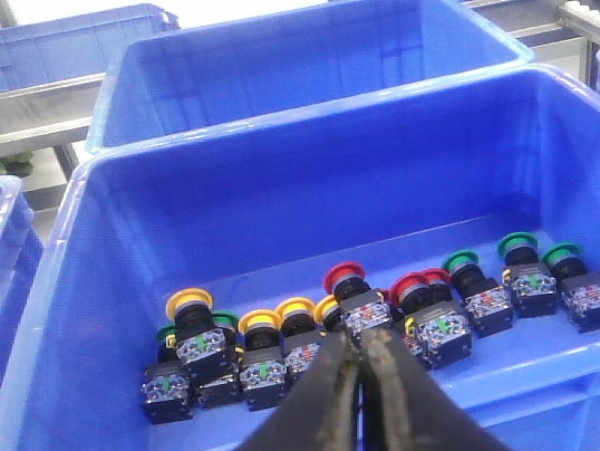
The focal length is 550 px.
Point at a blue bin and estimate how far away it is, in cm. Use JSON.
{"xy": [184, 80], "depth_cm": 74.8}
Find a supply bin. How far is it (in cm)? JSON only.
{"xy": [20, 246], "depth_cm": 42.6}
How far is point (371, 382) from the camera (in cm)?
10.3
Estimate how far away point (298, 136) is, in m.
0.485
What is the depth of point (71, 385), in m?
0.323
